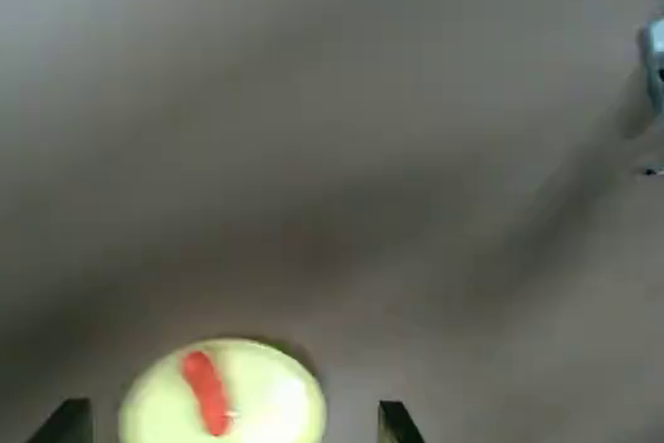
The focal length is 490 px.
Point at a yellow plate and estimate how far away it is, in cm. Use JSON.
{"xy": [255, 438], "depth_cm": 47.6}
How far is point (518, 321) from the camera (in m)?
0.465
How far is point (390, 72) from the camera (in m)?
0.362
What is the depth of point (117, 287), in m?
0.397
